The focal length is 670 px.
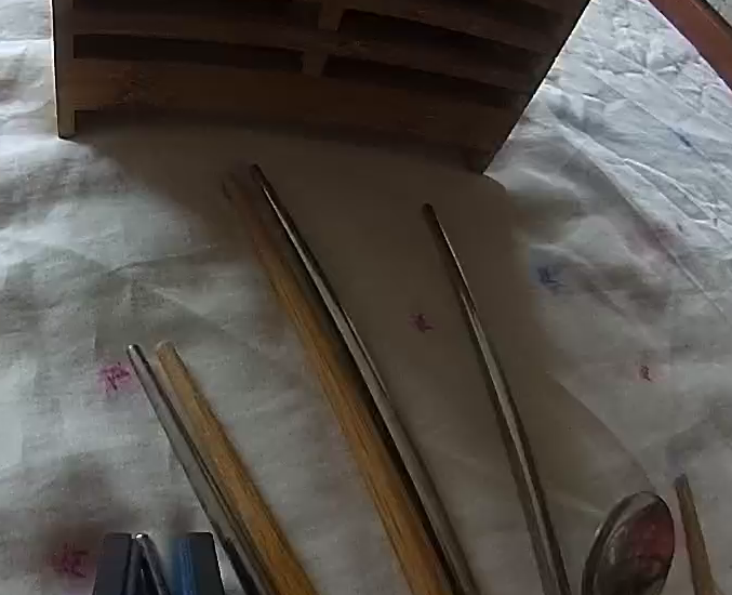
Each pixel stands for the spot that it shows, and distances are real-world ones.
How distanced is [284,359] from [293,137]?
0.076m

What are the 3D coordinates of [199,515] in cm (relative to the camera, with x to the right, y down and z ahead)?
(-3.2, 4.3, 12.4)

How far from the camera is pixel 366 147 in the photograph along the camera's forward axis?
0.680ft

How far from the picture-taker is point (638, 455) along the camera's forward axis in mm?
182

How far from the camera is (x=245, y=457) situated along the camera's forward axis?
13.5cm

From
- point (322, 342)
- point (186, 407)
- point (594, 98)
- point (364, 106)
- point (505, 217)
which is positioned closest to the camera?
point (186, 407)

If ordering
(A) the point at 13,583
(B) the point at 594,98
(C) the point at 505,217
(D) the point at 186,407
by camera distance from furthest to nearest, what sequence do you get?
(B) the point at 594,98 → (C) the point at 505,217 → (D) the point at 186,407 → (A) the point at 13,583

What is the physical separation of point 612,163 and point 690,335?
0.079 m

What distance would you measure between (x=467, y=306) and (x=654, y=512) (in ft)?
0.242

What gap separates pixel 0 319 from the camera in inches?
5.14

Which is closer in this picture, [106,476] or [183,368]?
[106,476]

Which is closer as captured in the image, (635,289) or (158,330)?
(158,330)

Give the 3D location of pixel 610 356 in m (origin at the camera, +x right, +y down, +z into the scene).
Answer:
(0.078, 0.016, 0.199)

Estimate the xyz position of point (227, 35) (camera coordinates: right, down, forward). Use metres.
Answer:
(-0.032, -0.068, 0.161)

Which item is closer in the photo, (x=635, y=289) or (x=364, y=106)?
(x=364, y=106)

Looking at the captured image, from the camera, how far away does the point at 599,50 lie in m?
0.339

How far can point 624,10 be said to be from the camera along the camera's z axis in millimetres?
408

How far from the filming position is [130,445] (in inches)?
4.99

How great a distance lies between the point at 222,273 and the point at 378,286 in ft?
0.136

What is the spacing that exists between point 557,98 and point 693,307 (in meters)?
0.105

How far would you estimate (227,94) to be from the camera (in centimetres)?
17.9

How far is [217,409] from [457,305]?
76 mm

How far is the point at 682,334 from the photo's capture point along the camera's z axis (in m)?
0.223
